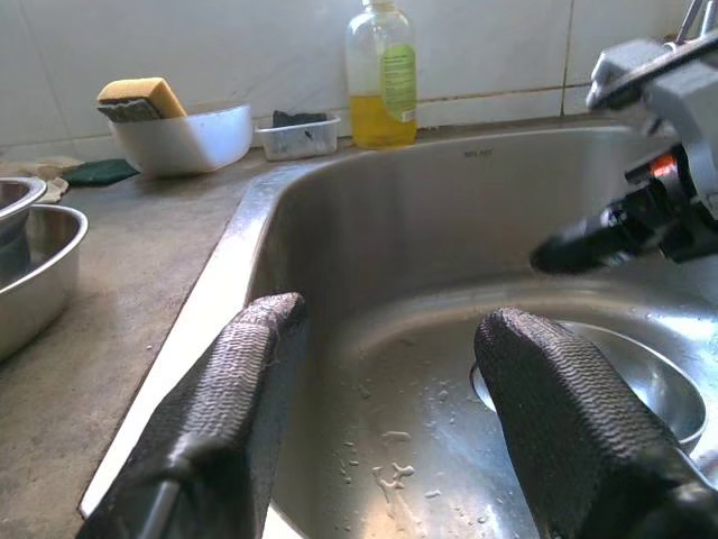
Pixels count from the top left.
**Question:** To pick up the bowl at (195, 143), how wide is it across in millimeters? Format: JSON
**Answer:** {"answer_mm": 52}

